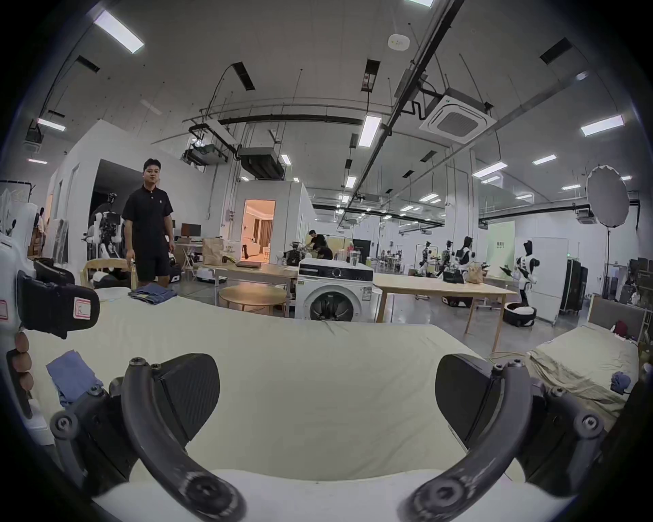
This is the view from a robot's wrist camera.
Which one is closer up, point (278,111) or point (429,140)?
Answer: point (278,111)
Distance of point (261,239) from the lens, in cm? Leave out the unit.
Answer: 714
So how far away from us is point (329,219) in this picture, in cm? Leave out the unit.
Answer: 827
